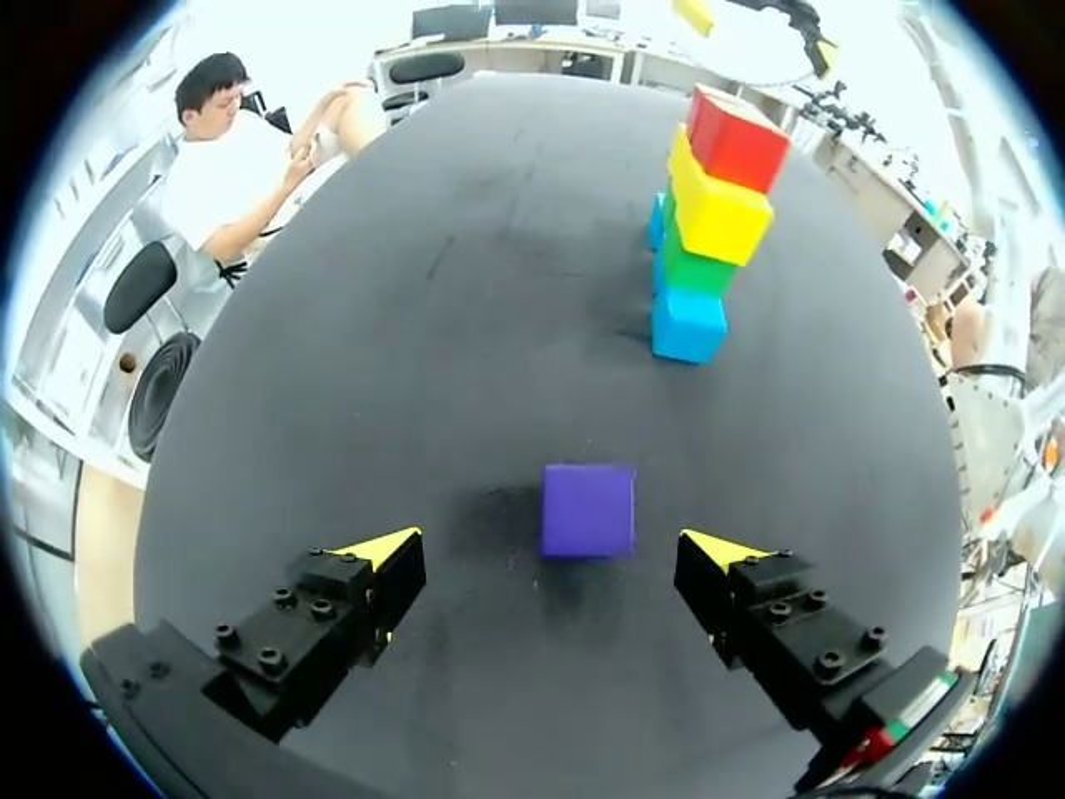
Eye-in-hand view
Determine the physical width of the purple cube located at (589, 503). Roughly is fine. Tell me briefly.
Answer:
0.03 meters wide.
Figure out whether the red cube located at (738, 145) or the blue cube located at (689, 328) is nearer the camera. Tell me briefly.
Answer:
Going with the red cube.
